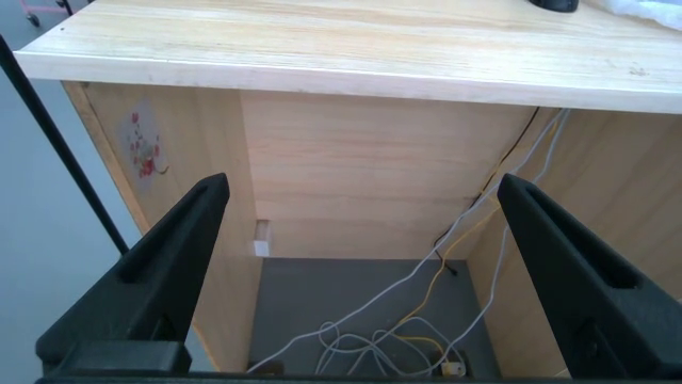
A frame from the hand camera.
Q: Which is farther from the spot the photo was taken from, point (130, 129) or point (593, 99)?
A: point (130, 129)
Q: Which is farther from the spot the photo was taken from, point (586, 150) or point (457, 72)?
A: point (586, 150)
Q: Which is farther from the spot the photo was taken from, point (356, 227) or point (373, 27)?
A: point (356, 227)
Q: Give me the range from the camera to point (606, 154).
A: 68.4 cm
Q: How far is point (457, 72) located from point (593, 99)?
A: 11.0 cm
